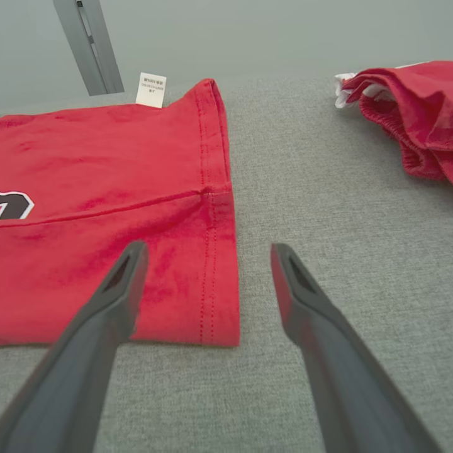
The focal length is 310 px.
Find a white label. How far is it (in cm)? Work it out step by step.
Location: (151, 82)
Endpoints: (148, 106), (154, 75)
Apparent size = √((154 - 148)² + (106 - 75)²) = 32 px
Real size ≈ 3.1 cm
Distance = focal length · real size / apparent size = 310 · 3.1 / 32 = 30.0 cm
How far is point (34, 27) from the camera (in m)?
0.558
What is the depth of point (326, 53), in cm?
61.9
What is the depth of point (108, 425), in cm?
13.6
